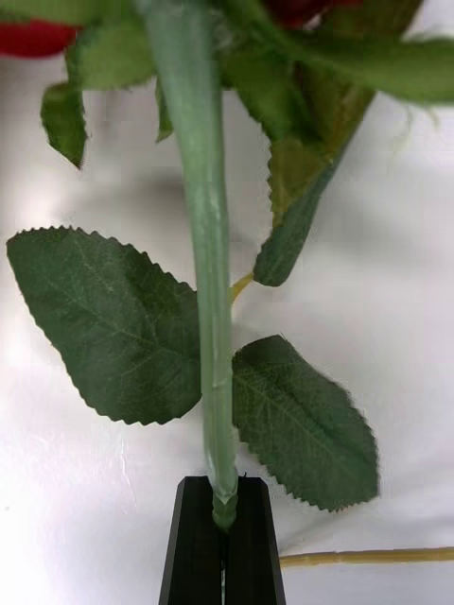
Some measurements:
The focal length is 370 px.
Input: Less than 20 cm from the camera: is that where the spot at pixel (440,436) is? Reply YES or NO.
Output: YES
Input: Distance, the spot at pixel (184,426) to the spot at pixel (165,453)?
Output: That's roughly 1.1 cm.
Input: What's the distance between the spot at pixel (440,436) and the spot at pixel (282,494)?
Output: I'd say 4.7 cm.
